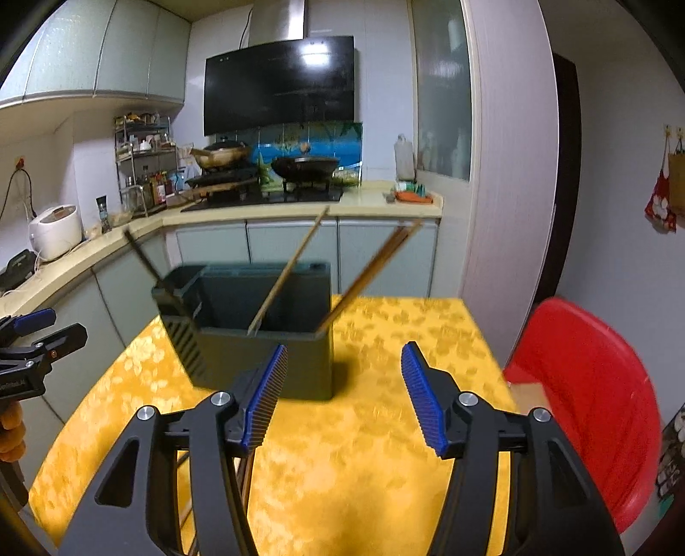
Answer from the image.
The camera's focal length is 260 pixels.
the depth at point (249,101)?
108.4 centimeters.
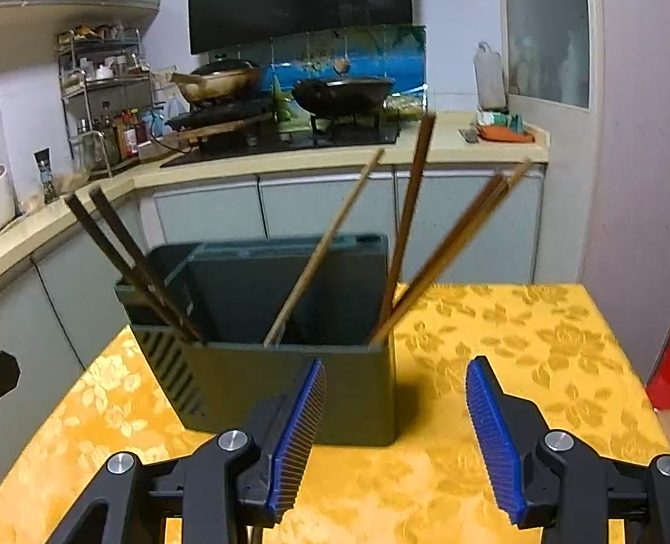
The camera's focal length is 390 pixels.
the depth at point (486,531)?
21.6 centimeters.
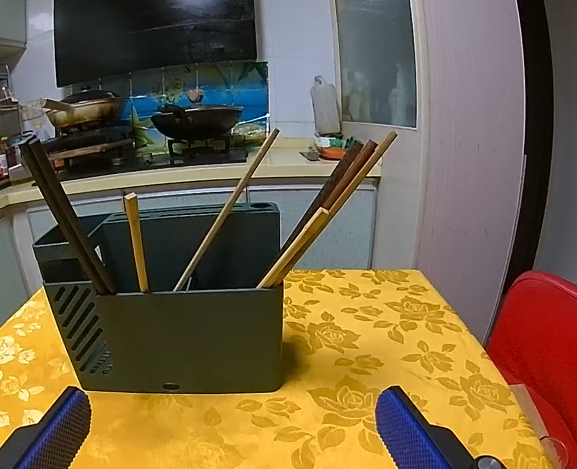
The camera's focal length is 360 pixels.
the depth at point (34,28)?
116.3 centimeters.
